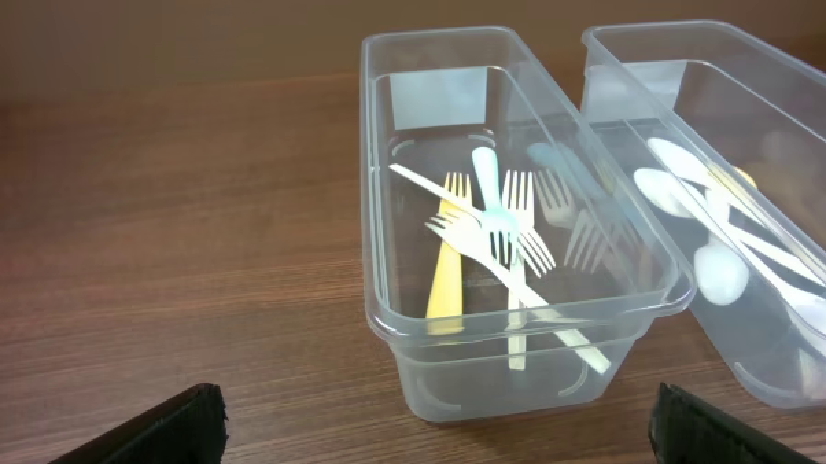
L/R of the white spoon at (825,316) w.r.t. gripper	right
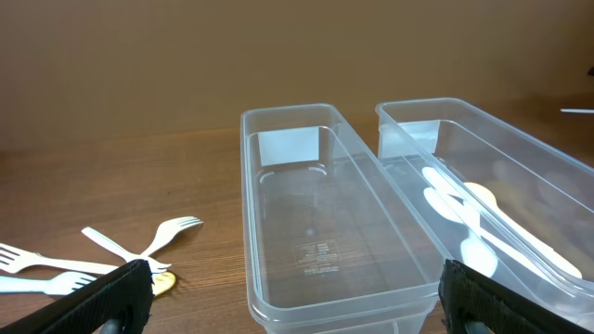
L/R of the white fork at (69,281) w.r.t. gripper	left
